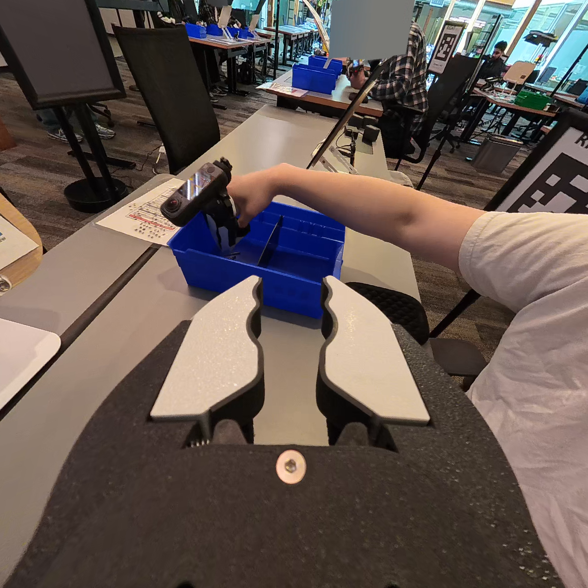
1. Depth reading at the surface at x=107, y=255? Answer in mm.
493
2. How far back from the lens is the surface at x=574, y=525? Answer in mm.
259
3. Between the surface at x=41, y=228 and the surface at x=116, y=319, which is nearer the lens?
surface at x=116, y=319
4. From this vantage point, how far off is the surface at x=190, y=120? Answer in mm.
1103
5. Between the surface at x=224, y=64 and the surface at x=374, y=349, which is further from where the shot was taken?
surface at x=224, y=64
